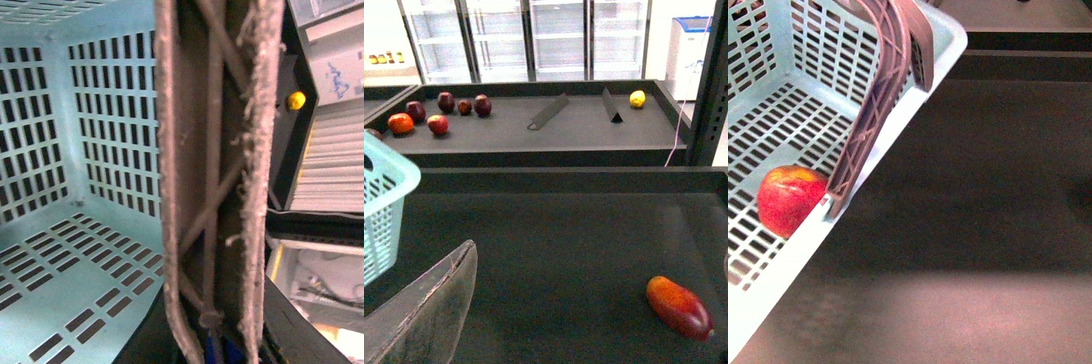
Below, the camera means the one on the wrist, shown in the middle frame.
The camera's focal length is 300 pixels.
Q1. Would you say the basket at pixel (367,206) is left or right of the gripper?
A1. left

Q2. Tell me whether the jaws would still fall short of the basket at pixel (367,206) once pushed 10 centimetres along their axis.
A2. yep

